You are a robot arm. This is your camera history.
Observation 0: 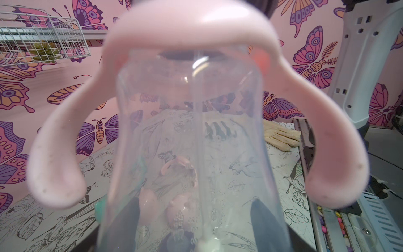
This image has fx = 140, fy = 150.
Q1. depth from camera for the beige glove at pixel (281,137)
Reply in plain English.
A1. The z-distance from the camera to the beige glove at pixel (281,137) is 51.0 centimetres.

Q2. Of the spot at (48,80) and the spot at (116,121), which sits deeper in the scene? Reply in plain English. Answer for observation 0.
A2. Comparing how far the spot at (48,80) and the spot at (116,121) are from the camera, the farther is the spot at (116,121).

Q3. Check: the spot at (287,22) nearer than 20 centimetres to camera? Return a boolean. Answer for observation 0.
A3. false

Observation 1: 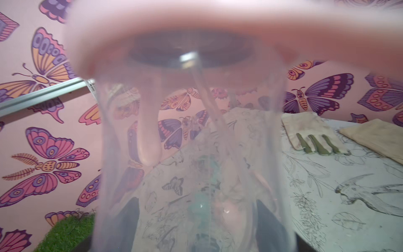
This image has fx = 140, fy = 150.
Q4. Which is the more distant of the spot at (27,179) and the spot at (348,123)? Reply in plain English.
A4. Out of the spot at (27,179) and the spot at (348,123), the one further from the camera is the spot at (348,123).

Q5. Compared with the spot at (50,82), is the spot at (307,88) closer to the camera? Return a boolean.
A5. false

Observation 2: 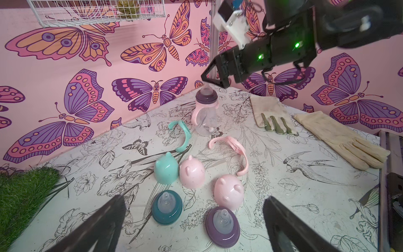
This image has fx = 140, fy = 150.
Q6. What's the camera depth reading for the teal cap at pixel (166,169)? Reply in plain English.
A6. The teal cap at pixel (166,169) lies at roughly 35.2 centimetres from the camera.

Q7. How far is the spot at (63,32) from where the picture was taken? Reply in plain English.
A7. The distance between the lens and the spot at (63,32) is 38.9 centimetres.

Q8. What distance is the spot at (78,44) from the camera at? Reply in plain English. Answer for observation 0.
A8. The camera's distance to the spot at (78,44) comes out to 50.6 centimetres.

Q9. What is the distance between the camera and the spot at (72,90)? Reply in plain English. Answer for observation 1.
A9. Looking through the camera, the spot at (72,90) is about 43.8 centimetres away.

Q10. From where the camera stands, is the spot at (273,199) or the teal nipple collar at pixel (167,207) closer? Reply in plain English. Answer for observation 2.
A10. Comparing the spot at (273,199) with the teal nipple collar at pixel (167,207), the nearer to the camera is the spot at (273,199).

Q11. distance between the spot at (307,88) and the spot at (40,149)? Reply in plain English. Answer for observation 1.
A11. Going straight from the spot at (307,88) to the spot at (40,149) covers 97.9 centimetres.

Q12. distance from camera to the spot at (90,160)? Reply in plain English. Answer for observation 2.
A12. The spot at (90,160) sits 43.7 centimetres from the camera.

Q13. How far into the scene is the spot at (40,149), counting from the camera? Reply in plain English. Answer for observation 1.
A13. From the lens, the spot at (40,149) is about 43.3 centimetres away.

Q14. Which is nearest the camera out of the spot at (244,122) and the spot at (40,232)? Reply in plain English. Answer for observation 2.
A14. Of the spot at (244,122) and the spot at (40,232), the camera is closer to the spot at (40,232).

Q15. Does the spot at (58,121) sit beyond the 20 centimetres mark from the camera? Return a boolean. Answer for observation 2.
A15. true

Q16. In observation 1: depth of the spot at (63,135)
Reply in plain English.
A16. The depth of the spot at (63,135) is 46.0 centimetres.

